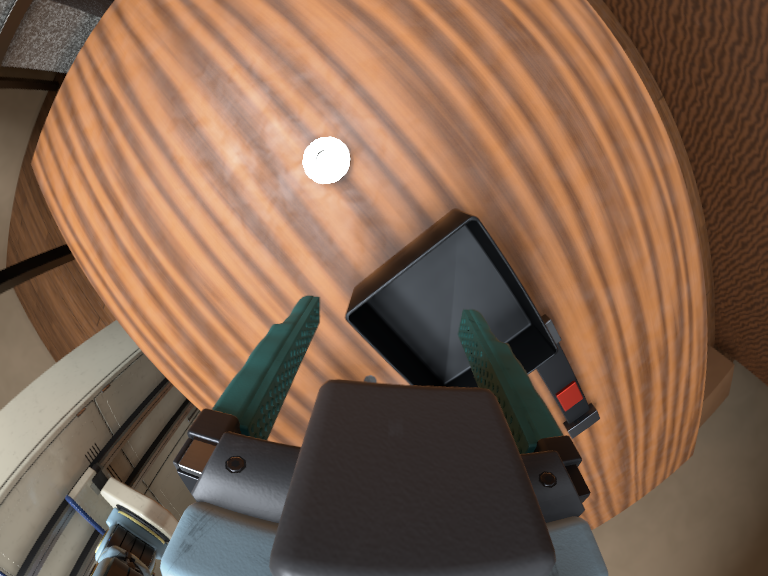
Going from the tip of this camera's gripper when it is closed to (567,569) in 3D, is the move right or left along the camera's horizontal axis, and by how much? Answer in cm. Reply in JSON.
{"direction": "right", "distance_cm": 2.8}

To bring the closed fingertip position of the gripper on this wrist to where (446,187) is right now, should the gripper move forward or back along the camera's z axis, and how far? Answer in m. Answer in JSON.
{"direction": "forward", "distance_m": 0.192}

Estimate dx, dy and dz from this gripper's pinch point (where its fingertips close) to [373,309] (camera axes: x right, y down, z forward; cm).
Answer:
(-1.8, 1.4, 24.5)

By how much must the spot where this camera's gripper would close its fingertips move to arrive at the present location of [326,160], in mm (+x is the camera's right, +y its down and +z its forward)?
(-77, -178, 183)

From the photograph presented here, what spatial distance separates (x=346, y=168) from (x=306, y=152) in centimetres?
5.6

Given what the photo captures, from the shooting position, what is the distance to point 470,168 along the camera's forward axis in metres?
0.350

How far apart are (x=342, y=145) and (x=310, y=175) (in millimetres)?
55

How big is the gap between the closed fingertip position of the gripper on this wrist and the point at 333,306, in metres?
0.263

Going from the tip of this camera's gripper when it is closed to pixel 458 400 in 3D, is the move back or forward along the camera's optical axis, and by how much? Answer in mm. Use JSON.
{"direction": "back", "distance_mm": 122}

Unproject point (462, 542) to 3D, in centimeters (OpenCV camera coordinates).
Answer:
(0.8, 2.7, 2.2)

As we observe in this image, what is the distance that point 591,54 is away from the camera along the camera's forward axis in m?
0.273

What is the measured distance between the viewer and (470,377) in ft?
1.402

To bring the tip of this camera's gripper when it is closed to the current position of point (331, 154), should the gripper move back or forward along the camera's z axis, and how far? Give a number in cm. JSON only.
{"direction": "forward", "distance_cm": 18.0}

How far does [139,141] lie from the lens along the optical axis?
0.329 metres

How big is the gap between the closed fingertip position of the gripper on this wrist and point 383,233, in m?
0.232

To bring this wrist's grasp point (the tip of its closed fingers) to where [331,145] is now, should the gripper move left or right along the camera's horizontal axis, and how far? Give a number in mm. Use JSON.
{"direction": "left", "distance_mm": 69}

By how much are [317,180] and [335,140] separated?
0.183 feet

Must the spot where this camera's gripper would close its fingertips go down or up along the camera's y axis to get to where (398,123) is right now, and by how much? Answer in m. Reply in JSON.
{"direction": "up", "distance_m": 0.222}

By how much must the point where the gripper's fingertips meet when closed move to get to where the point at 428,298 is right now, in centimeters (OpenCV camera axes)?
(5.7, -0.2, 23.9)

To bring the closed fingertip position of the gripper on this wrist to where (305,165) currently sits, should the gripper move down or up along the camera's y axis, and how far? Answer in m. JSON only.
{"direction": "up", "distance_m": 0.171}
